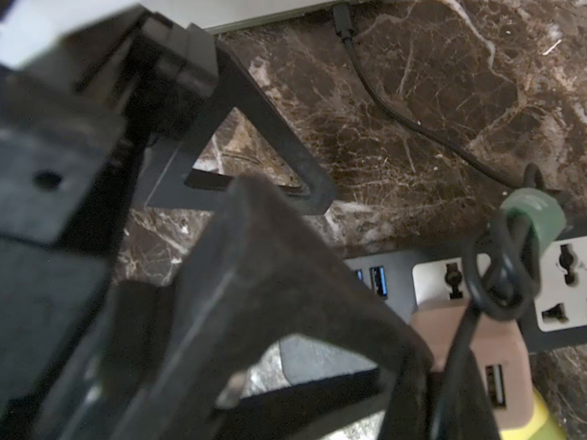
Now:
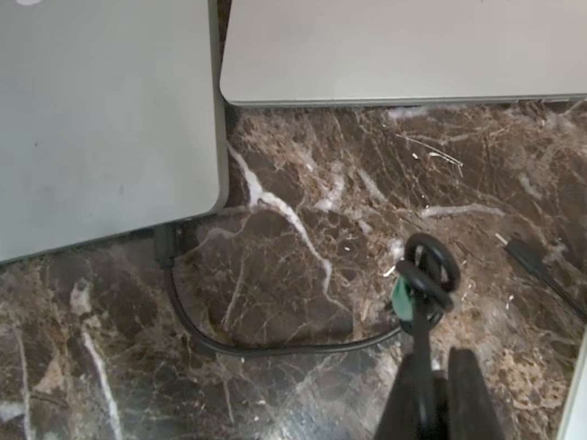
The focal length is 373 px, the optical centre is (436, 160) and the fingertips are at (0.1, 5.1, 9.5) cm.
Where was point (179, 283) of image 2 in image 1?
[353, 61]
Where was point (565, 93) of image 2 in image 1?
out of view
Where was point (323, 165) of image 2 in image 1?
out of view
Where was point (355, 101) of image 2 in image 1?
out of view
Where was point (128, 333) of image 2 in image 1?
[308, 102]
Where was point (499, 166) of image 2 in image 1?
out of view
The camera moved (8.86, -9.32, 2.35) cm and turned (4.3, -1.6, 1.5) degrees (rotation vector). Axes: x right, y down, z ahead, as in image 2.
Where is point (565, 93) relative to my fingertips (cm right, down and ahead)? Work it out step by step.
In image 1: out of view, so can't triangulate
Estimated depth ≈ 18.2 cm
Right of the camera ≈ 6.3 cm
Down from the camera ≈ -3.0 cm
From the fingertips = (right, down, depth) − fingertips = (6.3, -3.0, 18.2) − (0.1, 5.1, 9.5) = (6.2, -8.1, 8.7) cm
Would closing now pinch that exact spot? no
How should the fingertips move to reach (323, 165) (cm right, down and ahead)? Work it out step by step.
In image 1: out of view, so can't triangulate
Estimated depth ≈ 19.7 cm
Right of the camera = (x − centre x) × depth / focal length = (323 − 436) × 19.7 / 373 = -6.0 cm
Down from the camera = (y − centre y) × depth / focal length = (165 − 160) × 19.7 / 373 = 0.3 cm
From the fingertips = (right, down, depth) − fingertips = (-6.0, 0.3, 19.7) − (0.1, 5.1, 9.5) = (-6.1, -4.8, 10.2) cm
Would closing now pinch that exact spot? no
